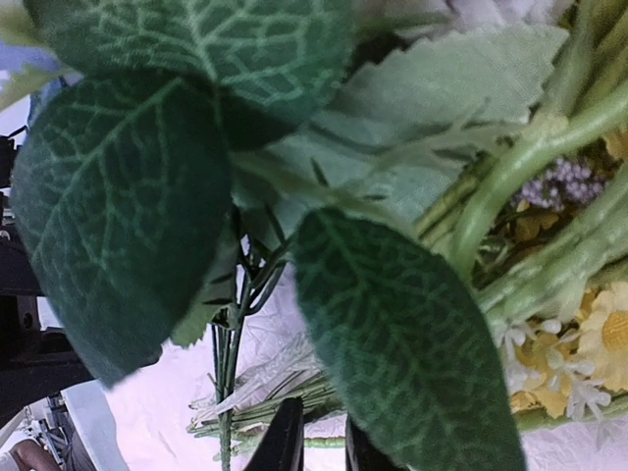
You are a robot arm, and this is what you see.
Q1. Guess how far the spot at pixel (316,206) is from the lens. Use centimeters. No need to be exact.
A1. 5cm

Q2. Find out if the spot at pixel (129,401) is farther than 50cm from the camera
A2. No

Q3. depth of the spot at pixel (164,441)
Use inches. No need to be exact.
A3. 9in

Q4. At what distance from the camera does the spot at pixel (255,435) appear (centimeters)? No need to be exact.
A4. 15cm

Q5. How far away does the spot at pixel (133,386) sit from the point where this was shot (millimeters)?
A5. 245mm

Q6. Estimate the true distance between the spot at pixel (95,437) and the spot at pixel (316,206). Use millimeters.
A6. 623mm

